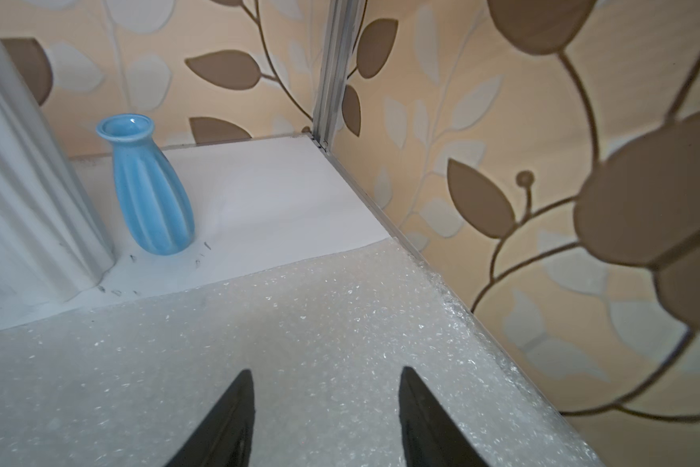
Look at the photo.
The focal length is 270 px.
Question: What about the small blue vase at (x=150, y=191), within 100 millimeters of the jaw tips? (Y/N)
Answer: N

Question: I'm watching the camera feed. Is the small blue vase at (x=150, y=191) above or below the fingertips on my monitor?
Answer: above

